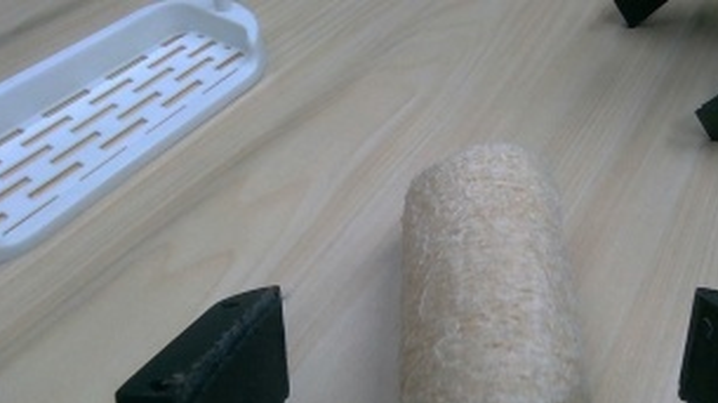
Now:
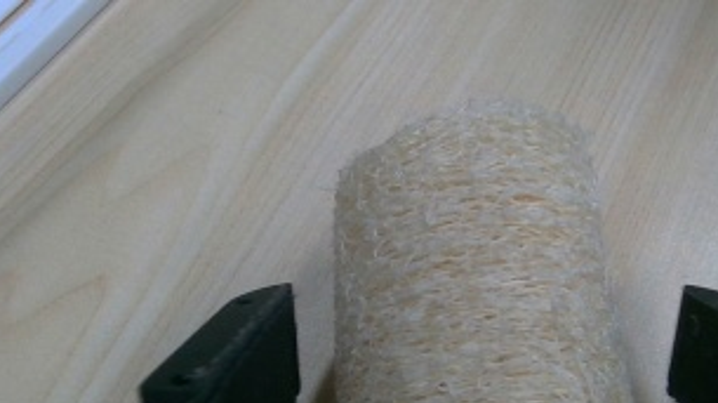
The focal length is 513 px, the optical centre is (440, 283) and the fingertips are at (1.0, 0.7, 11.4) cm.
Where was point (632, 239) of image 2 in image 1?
[587, 255]
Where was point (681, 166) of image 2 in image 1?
[620, 215]
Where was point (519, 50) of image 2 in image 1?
[514, 142]
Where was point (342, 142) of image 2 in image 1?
[395, 187]
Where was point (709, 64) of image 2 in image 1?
[641, 158]
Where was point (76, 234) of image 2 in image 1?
[215, 225]
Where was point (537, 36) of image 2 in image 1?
[528, 134]
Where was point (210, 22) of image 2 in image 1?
[313, 107]
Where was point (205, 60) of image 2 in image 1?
[308, 129]
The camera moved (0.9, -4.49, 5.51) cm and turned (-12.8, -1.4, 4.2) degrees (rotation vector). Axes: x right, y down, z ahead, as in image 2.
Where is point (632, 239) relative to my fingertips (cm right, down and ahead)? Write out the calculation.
In image 1: (587, 255)
Lens distortion: small
Without the rotation = (587, 255) rotated by (12.8, 1.4, -4.2) degrees = (600, 124)
Disparity in y = 124 - 239 = -115 px
Pixels from centre = 124 - 283 = -159 px
Depth = (focal length × move down - pixels from centre × move ahead) / disparity = (513 × (-4.49) - (-159) × 5.51) / (-115) = (-2303.37 - (-876.09)) / (-115) = -1427.28 / (-115) = 12.4 cm
Right of the camera = (x - centre x) × depth / focal length = (632 - 440) × 12.4 / 513 = 4.6 cm
Down from the camera = (y - centre y) × depth / focal length = (239 - 283) × 12.4 / 513 = -1.1 cm
From the fingertips = (right, down, depth) - fingertips = (4.6, -1.1, 12.4) - (1.0, 0.7, 11.4) = (3.6, -1.8, 1.0) cm
If I closed now, would that point be between the fingertips? maybe
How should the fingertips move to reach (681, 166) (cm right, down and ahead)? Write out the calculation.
In image 1: (620, 215)
Lens distortion: small
Without the rotation = (620, 215) rotated by (12.8, 1.4, -4.2) degrees = (635, 77)
Disparity in y = 77 - 166 = -89 px
Pixels from centre = 77 - 283 = -206 px
Depth = (focal length × move down - pixels from centre × move ahead) / disparity = (513 × (-4.49) - (-206) × 5.51) / (-89) = (-2303.37 - (-1135.06)) / (-89) = -1168.31 / (-89) = 13.1 cm
Right of the camera = (x - centre x) × depth / focal length = (681 - 440) × 13.1 / 513 = 6.2 cm
Down from the camera = (y - centre y) × depth / focal length = (166 - 283) × 13.1 / 513 = -3.0 cm
From the fingertips = (right, down, depth) - fingertips = (6.2, -3.0, 13.1) - (1.0, 0.7, 11.4) = (5.2, -3.7, 1.7) cm
If I closed now, would that point be between the fingertips? no
